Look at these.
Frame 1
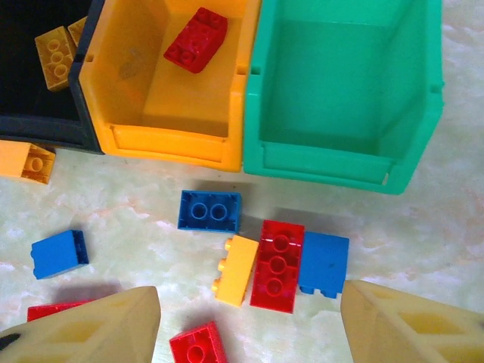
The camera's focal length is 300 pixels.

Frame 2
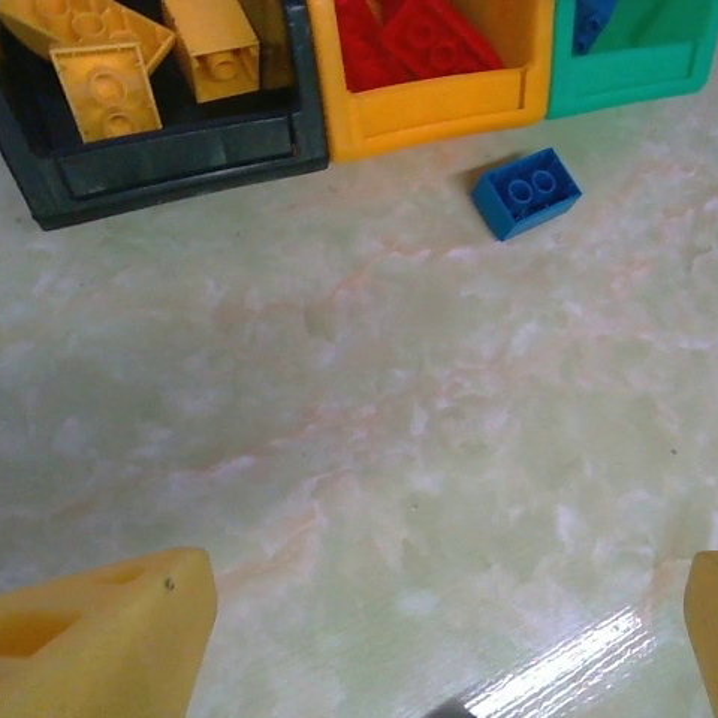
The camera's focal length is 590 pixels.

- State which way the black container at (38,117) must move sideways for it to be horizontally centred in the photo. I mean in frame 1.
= right
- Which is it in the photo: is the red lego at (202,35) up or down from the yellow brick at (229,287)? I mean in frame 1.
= up
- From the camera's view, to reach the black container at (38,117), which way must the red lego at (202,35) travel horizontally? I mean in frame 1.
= left
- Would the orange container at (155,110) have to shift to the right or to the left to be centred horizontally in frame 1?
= right
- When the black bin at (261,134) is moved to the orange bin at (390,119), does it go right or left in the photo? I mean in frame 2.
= right
